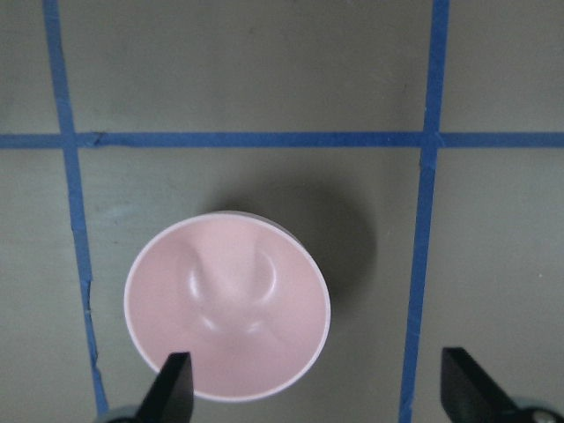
Q1. What's the range from the camera to the surface at <71, 114>? No need to be exact.
A1. The depth is 27 centimetres.

Q2. What's the range from the camera to the surface at <226, 323>? No need to be exact.
A2. The depth is 29 centimetres.

Q3. What's the range from the camera to the surface at <175, 404>? No need to be exact.
A3. The depth is 12 centimetres.

Q4. What's the range from the camera to the surface at <38, 238>? No need to be exact.
A4. The depth is 29 centimetres.

Q5. What's the range from the camera to the surface at <260, 152>? No need to be exact.
A5. The depth is 27 centimetres.

